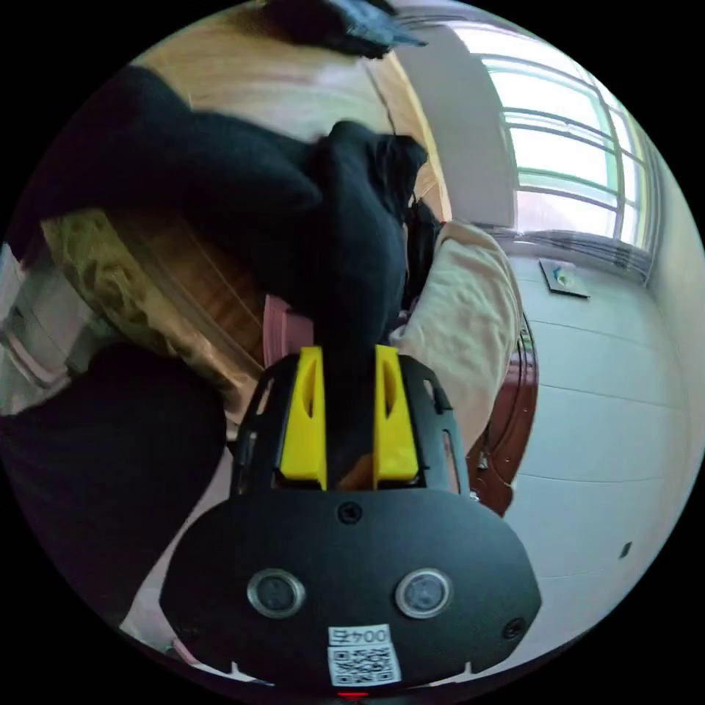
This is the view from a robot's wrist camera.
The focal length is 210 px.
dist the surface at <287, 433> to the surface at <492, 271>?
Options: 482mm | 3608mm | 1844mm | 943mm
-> 482mm
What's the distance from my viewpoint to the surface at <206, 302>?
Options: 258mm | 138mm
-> 138mm
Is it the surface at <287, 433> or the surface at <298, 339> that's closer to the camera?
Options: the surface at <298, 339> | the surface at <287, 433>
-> the surface at <287, 433>
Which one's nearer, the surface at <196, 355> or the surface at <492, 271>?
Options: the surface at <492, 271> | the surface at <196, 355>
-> the surface at <196, 355>
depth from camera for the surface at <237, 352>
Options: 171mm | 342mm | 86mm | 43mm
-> 171mm
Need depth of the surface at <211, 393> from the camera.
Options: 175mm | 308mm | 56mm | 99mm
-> 175mm
